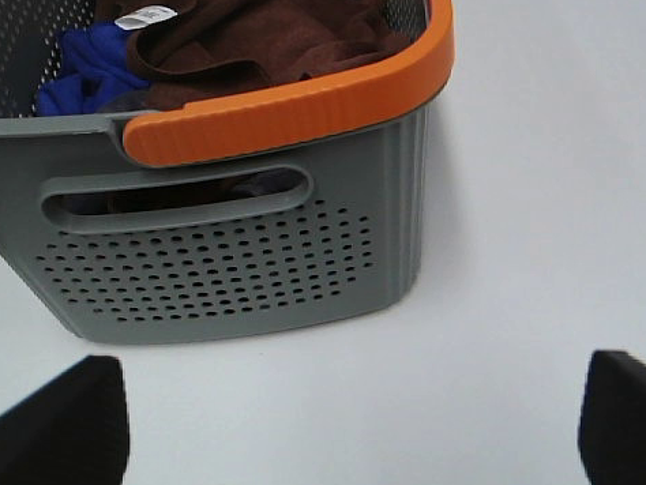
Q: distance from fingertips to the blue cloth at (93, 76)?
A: About 409 millimetres from the blue cloth at (93, 76).
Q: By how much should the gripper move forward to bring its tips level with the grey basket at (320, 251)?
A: Around 229 millimetres to go.
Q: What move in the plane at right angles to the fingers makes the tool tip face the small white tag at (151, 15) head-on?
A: You'd go 124 millimetres to the left and 44 millimetres up.
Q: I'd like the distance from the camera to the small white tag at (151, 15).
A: Roughly 435 millimetres from the viewpoint.
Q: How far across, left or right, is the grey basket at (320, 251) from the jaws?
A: Approximately 14 millimetres to the left.
